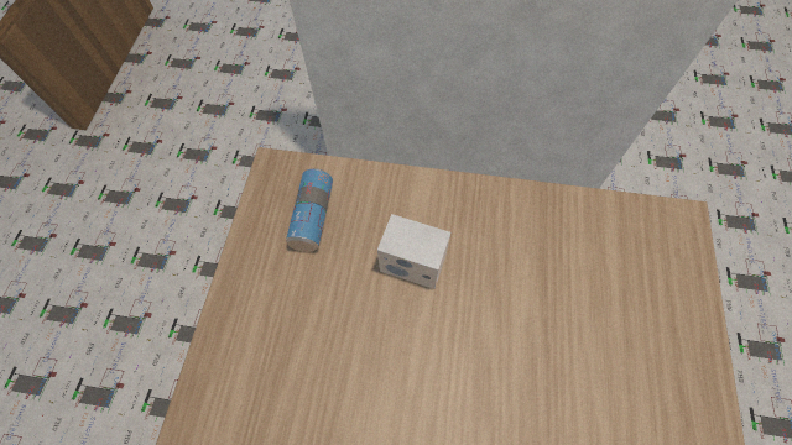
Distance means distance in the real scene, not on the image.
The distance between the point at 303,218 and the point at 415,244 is 18.9 cm.
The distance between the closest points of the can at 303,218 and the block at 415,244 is 10.4 cm.
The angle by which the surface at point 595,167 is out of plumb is 0°.
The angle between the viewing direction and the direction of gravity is 26°.
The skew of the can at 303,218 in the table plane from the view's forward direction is 9°.
